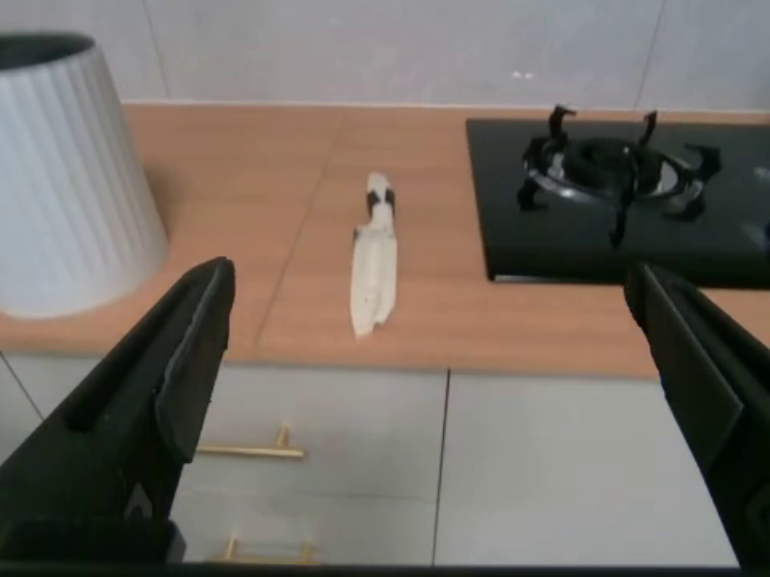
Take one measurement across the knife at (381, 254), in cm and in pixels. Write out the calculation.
Real span: about 4.3 cm
Endpoints: (353, 253), (397, 255)
Span in the image = sqrt((397 - 353)^2 + (255 - 253)^2) = 44 px
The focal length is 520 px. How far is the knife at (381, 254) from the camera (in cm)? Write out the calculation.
Distance from the camera = focal length * real span / span in the image = 520 * 4.3 / 44 = 50.8 cm
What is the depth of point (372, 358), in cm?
43.3
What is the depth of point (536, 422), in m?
0.504
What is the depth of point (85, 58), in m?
0.383
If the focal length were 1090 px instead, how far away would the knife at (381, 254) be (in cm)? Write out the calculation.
Distance from the camera = focal length * real span / span in the image = 1090 * 4.3 / 44 = 106.5 cm
